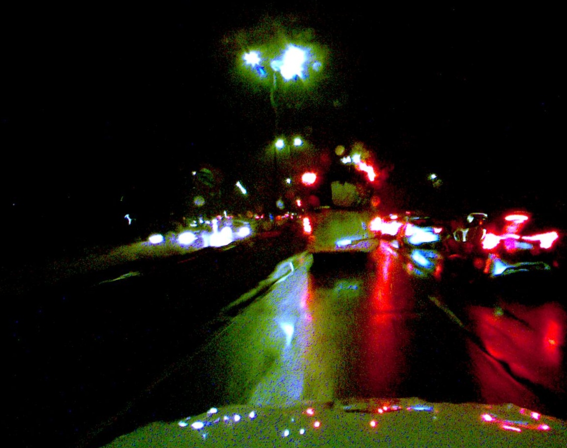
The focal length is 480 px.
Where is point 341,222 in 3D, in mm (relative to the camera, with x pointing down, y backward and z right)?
(-54, -15051, 1828)

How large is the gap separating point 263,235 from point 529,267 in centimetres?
1477

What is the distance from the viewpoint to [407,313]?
23.6 feet

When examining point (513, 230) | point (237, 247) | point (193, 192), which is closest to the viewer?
point (513, 230)

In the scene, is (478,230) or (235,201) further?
(235,201)

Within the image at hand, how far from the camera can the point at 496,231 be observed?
29.8ft

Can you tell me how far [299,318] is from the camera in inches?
284

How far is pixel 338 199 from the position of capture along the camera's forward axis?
15061 mm

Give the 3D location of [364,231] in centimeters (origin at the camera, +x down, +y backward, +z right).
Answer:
(24, -1496, 255)

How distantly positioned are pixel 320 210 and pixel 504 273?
7.00 m

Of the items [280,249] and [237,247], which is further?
[280,249]

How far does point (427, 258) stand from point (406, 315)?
47.2 ft

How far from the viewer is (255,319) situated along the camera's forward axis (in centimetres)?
736

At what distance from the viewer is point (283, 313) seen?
7.93 metres

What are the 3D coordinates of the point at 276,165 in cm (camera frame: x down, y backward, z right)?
(-322, -2701, -42)

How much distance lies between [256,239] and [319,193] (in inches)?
232

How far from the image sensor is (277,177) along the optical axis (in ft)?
88.6

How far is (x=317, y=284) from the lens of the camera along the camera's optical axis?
49.7 feet

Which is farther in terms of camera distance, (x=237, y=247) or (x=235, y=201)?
(x=237, y=247)

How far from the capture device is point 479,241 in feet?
30.2

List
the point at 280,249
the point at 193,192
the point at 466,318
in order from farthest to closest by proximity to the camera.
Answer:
the point at 280,249, the point at 193,192, the point at 466,318

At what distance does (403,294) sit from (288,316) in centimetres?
274

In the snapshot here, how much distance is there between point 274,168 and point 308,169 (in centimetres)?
1212
